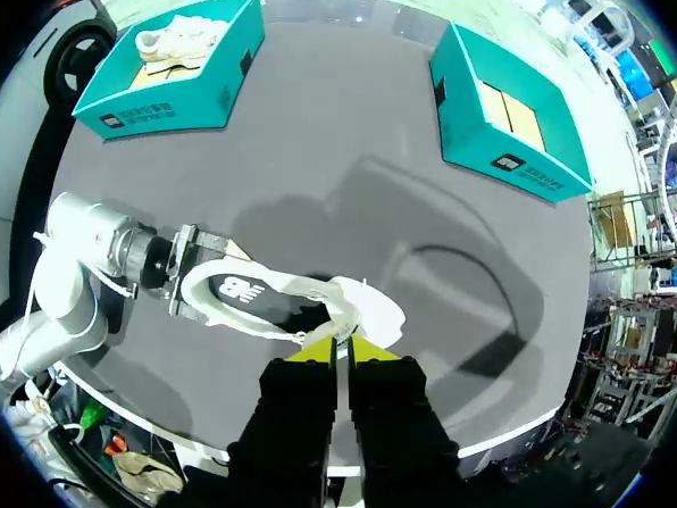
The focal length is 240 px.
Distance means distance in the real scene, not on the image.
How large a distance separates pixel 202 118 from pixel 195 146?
0.052 meters

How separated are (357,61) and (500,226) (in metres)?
0.449

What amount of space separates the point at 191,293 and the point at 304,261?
17.2 centimetres

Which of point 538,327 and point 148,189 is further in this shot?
point 538,327

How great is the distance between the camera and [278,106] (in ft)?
1.196

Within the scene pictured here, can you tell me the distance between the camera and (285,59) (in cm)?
37.2

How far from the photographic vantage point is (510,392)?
1.255ft

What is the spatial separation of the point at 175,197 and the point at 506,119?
2.399ft

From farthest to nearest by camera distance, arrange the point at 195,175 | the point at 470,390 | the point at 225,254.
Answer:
the point at 470,390 > the point at 195,175 > the point at 225,254

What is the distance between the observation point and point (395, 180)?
14.83 inches

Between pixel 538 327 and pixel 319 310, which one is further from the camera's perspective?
pixel 538 327

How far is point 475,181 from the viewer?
1.291ft

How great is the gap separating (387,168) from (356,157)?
0.056 metres

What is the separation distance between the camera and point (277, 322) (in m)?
0.322

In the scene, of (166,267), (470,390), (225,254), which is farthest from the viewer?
(470,390)

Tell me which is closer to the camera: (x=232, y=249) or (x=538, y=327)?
(x=232, y=249)

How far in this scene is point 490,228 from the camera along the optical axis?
0.391 metres

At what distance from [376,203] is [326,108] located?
19.8 cm

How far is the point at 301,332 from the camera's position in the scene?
32.3cm

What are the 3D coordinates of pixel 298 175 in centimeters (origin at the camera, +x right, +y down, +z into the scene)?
(-6.4, -12.3, 36.1)

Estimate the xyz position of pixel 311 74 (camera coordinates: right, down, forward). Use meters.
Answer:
(-0.054, -0.351, 0.375)

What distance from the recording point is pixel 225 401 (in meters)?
0.326

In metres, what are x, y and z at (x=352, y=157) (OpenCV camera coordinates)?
(0.023, -0.158, 0.372)
